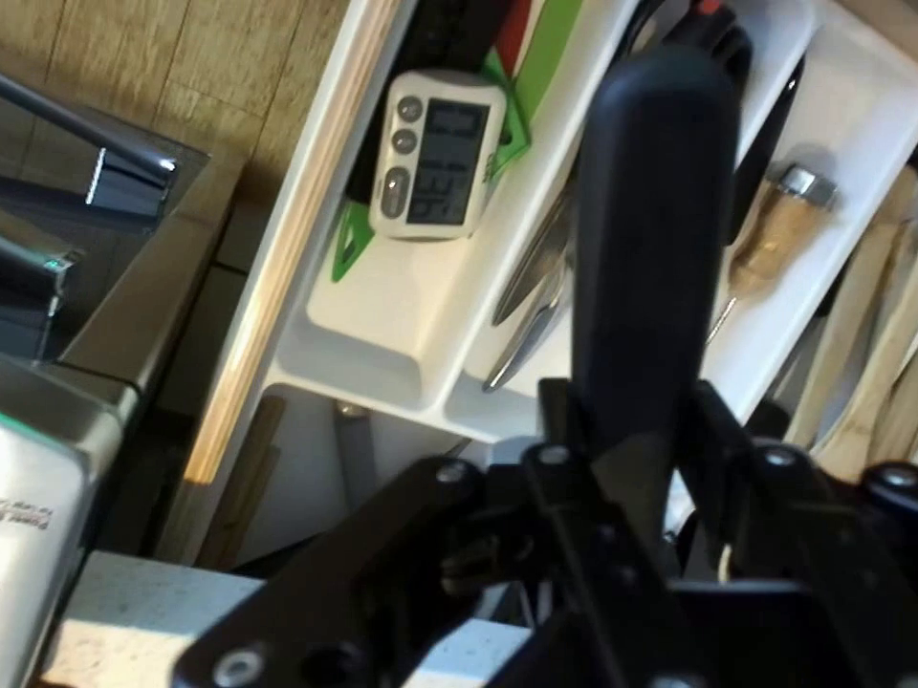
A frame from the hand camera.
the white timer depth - 33.5 cm
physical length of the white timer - 8.4 cm
